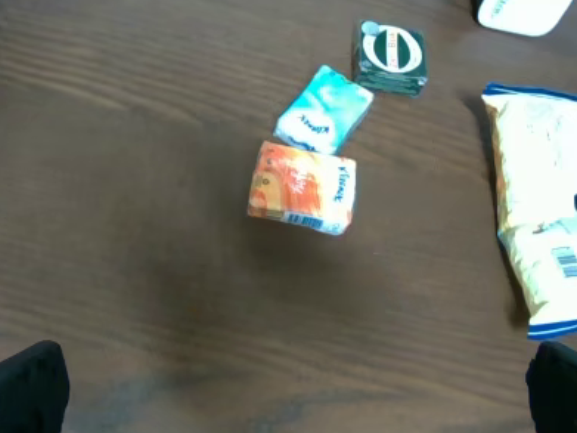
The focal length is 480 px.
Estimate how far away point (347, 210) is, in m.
0.347
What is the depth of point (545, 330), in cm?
35.0
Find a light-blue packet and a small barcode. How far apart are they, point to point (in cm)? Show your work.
Light-blue packet: pixel (325, 113), depth: about 37.8 cm
Small barcode: pixel (564, 256), depth: about 35.3 cm
Gap across the image: about 20.8 cm
Depth gap = 37.8 - 35.3 = 2.5 cm
Straight-line distance = sqrt(gap across the image^2 + depth gap^2) = sqrt(20.8^2 + 2.5^2) = 20.9 cm
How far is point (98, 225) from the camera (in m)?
0.332
